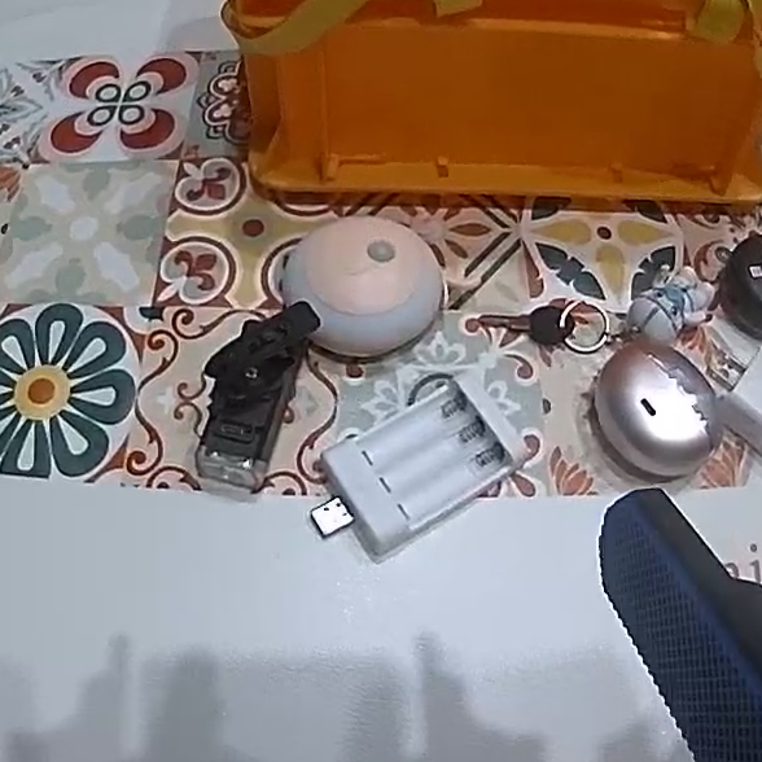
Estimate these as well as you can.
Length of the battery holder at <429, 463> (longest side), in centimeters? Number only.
8.9
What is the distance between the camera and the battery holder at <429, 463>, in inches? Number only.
12.5
